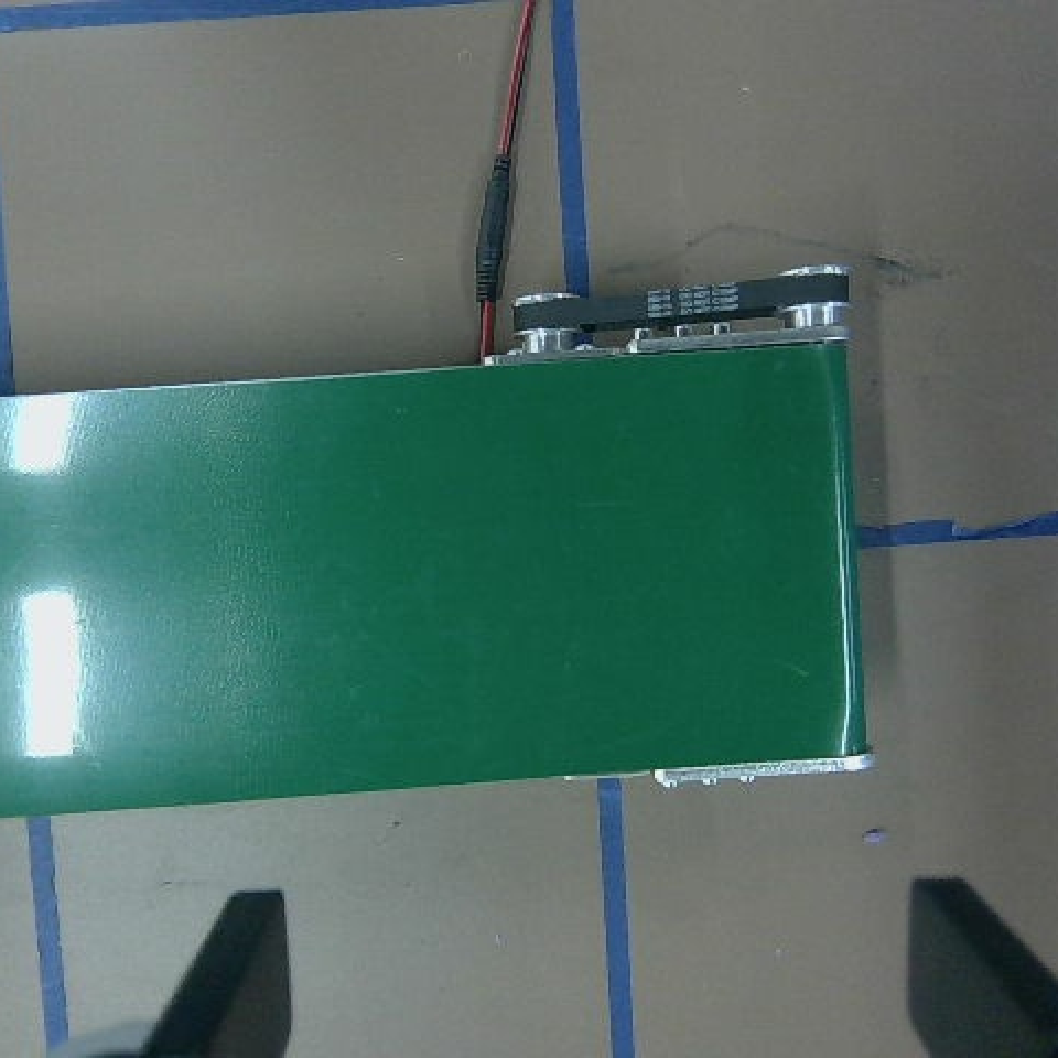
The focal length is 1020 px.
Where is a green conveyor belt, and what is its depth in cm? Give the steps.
Position in the image: (336, 594)
Endpoints: (316, 378), (338, 792)
Span in pixels = sqrt((338 - 316)**2 + (792 - 378)**2) = 415 px
Physical span ~ 15.0 cm
Distance = focal length * physical span / span in pixels = 1020 * 15.0 / 415 = 36.9 cm
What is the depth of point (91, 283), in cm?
42.4
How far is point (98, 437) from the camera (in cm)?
36.5
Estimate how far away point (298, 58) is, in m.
0.422
